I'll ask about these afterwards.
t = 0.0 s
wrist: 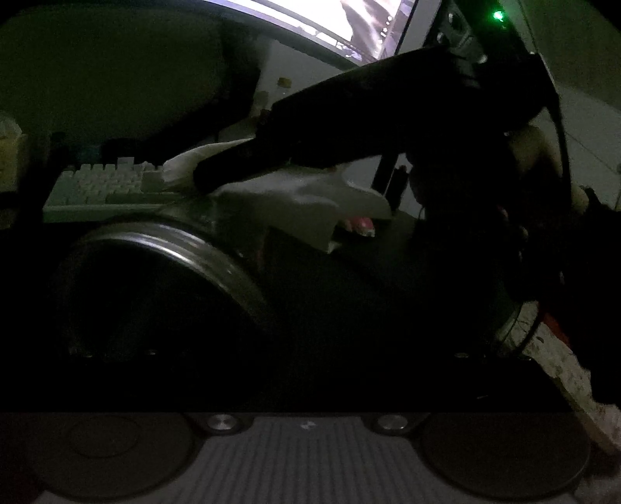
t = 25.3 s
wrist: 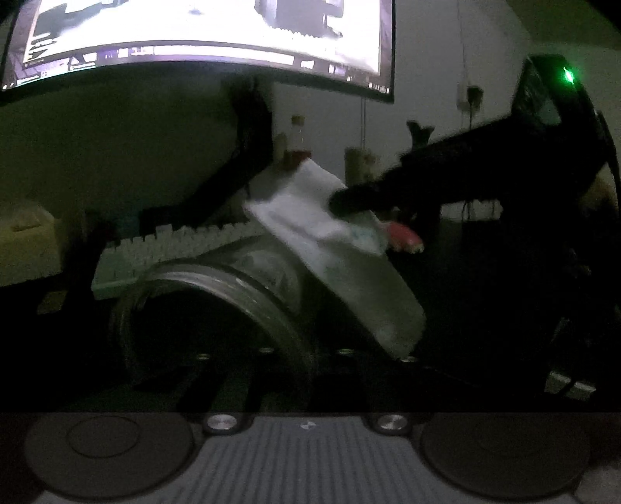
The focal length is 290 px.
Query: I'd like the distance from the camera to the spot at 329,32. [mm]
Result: Around 274 mm.
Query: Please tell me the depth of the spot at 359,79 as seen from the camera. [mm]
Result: Around 322 mm.
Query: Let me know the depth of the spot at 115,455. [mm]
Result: Around 41 mm.
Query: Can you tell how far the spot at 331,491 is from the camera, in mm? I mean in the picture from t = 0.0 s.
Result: Around 41 mm.
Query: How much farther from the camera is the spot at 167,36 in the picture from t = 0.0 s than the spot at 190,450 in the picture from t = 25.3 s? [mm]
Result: 230 mm.
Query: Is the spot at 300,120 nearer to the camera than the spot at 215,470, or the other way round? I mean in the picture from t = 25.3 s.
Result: The spot at 215,470.
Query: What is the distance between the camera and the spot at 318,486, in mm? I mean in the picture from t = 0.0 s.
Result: Around 42 mm.
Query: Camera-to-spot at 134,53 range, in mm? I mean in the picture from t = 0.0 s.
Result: Around 260 mm.
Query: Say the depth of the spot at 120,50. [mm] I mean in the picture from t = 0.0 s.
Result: Around 247 mm.
